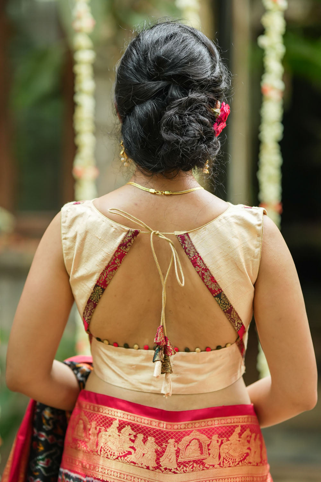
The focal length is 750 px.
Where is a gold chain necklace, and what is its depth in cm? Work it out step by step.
Position in the image: (163, 192)
Edges: (126, 182), (203, 188)
Size in the image = √((203 - 126)² + (188 - 182)²) = 77 px
Physical size ≈ 13.0 cm
Depth = focal length · physical size / size in the image = 750 · 13.0 / 77 = 126.6 cm
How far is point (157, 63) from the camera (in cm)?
122.2
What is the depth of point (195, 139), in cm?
122.2
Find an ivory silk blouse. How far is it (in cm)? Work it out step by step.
Position in the image: (212, 265)
Edges: (64, 253), (250, 320)
Size in the image = √((250 - 64)² + (320 - 253)²) = 198 px
Physical size ≈ 34.0 cm
Depth = focal length · physical size / size in the image = 750 · 34.0 / 198 = 128.8 cm
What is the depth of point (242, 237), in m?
1.271
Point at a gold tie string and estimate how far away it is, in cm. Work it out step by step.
Position in the image: (155, 258)
Edges: (117, 208), (166, 335)
Size in the image = √((166 - 117)² + (335 - 208)²) = 136 px
Physical size ≈ 22.8 cm
Depth = focal length · physical size / size in the image = 750 · 22.8 / 136 = 125.7 cm
